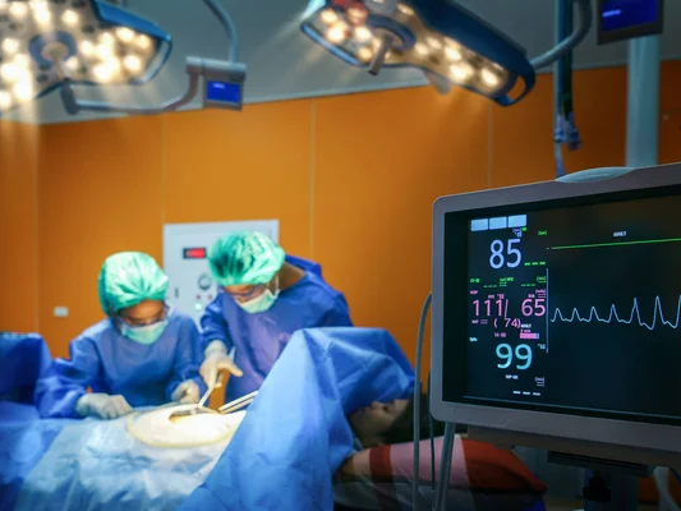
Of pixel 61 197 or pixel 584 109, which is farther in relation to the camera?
pixel 61 197

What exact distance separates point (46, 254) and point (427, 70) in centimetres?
348

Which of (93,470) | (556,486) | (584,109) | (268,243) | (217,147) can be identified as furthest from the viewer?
(217,147)

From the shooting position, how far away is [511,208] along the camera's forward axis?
89cm

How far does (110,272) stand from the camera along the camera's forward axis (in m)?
2.31

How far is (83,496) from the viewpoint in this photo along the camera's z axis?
154 cm

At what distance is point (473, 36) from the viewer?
1.47 meters

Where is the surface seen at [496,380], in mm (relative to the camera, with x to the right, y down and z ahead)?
(228, 182, 890)

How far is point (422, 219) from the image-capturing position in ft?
11.3

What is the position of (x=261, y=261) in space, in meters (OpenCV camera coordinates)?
(-0.32, 0.02, 2.43)

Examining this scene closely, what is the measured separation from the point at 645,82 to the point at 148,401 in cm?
201

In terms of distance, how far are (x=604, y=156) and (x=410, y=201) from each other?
104 centimetres

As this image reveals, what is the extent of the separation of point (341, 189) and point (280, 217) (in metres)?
0.43

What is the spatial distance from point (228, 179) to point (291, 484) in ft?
9.38

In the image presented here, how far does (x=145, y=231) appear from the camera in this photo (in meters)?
4.04

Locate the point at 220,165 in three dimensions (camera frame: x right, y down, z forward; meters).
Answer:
(-0.77, -0.58, 3.89)

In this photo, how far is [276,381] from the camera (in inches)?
56.6

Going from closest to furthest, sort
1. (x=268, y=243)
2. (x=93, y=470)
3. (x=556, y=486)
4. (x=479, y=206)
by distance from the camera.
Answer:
(x=479, y=206) < (x=93, y=470) < (x=556, y=486) < (x=268, y=243)

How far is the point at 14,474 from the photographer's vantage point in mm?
1634

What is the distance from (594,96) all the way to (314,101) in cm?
158

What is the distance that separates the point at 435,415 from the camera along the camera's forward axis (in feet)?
3.10

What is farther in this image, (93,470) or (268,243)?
(268,243)
